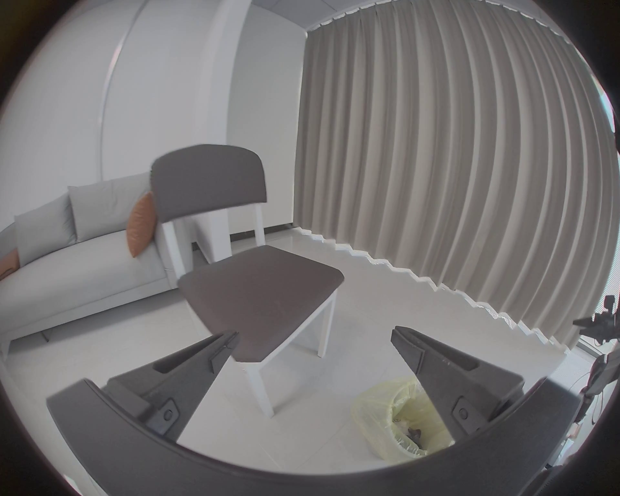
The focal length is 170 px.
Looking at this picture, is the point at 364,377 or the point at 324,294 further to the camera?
the point at 364,377

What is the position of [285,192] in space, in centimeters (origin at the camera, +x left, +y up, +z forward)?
(30.8, 71.4, 207.9)

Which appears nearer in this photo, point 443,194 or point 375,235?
point 443,194

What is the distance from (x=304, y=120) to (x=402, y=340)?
235.2cm

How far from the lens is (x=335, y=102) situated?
4.558 ft

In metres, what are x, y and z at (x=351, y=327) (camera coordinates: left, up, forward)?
(-0.224, -0.425, 0.837)

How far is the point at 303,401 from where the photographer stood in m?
0.478

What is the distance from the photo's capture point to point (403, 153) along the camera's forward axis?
116.1 centimetres

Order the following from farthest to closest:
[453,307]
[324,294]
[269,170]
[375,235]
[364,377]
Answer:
[269,170]
[375,235]
[453,307]
[364,377]
[324,294]

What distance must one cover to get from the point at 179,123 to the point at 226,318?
62.71 inches

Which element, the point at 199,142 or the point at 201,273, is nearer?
the point at 201,273

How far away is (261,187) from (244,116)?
1457 millimetres

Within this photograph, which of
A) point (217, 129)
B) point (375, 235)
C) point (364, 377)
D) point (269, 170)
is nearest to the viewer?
point (364, 377)

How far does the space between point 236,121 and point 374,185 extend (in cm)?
151.3

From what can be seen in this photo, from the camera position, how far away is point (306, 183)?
78.21 inches

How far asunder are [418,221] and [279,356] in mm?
1393

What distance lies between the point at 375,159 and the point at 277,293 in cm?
148.8

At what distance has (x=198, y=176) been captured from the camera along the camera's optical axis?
0.403 m

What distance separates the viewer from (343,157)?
1550mm

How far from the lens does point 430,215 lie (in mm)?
1139

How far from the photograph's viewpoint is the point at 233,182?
504mm

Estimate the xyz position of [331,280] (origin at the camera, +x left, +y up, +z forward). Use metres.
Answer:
(-0.061, -0.090, 0.460)

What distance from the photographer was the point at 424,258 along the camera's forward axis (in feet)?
4.010
